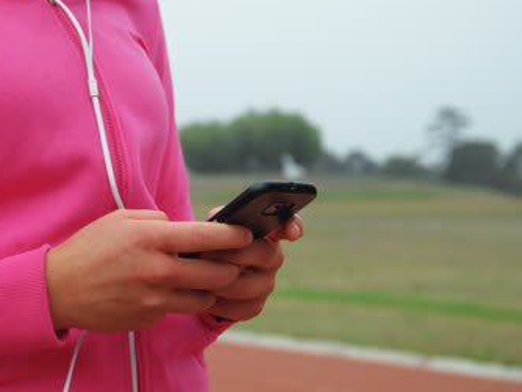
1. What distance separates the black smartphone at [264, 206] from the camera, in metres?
Its depth is about 0.761 metres.
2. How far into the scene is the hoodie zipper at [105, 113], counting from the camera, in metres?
0.831 metres.
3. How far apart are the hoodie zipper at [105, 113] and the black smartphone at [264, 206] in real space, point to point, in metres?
0.159 metres
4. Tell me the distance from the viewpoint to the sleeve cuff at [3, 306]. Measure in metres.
Roughly 0.737 metres from the viewpoint.
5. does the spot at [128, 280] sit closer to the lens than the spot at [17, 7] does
Yep.
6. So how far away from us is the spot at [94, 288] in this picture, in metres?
0.732 metres, roughly.
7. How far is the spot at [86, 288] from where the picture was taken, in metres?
Roughly 0.734 metres.
